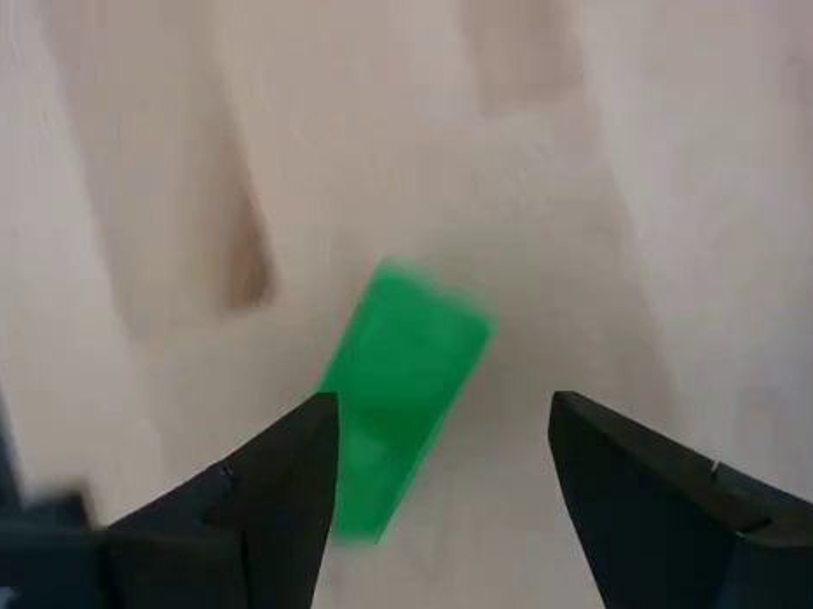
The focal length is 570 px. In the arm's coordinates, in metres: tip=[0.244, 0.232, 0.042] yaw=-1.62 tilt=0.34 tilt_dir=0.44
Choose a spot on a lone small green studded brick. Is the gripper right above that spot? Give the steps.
Lone small green studded brick: at (402, 419)
Spot straight below the gripper: (450, 392)
Gap right in the image ≈ -0.011 m
Gap up in the image ≈ -0.007 m
Image right, in the arm's axes = (cos(yaw), sin(yaw)) = (cos(-1.62), sin(-1.62)) = (-0.049, -0.999)
Image up, in the arm's axes = (-sin(yaw), cos(yaw)) = (0.999, -0.049)
Move = gap right · image right + gap up · image up = -0.011 · (-0.049, -0.999) + (-0.007) · (0.999, -0.049) = (-0.006, 0.011) m
Goal = tip + move = (0.244, 0.232) + (-0.006, 0.011) = (0.238, 0.243) m
Length of the move = √((-0.006)² + 0.011²) = 0.013 m
Lined up (within 0.02 m)? 0.013 < 0.02, so yes
